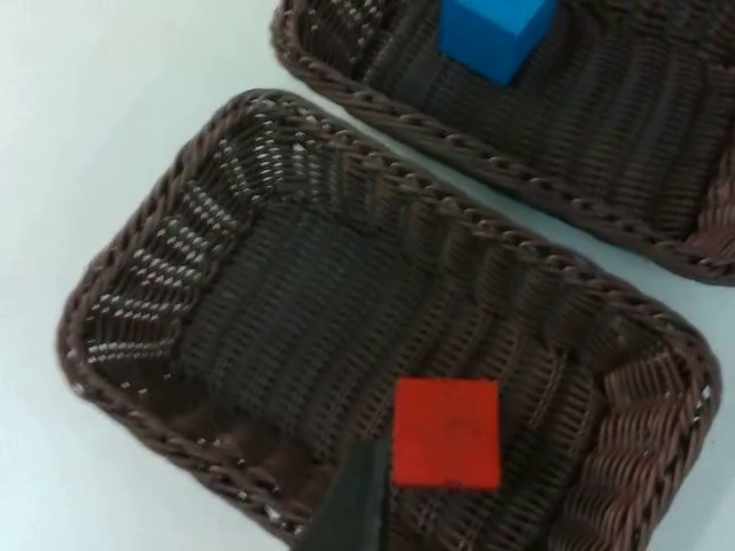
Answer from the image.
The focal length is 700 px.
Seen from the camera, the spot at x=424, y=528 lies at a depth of 37 cm.
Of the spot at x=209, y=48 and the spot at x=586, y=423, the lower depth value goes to the spot at x=586, y=423.
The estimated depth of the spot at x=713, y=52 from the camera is 42 cm.
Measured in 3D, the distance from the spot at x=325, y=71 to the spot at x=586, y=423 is 23 cm.
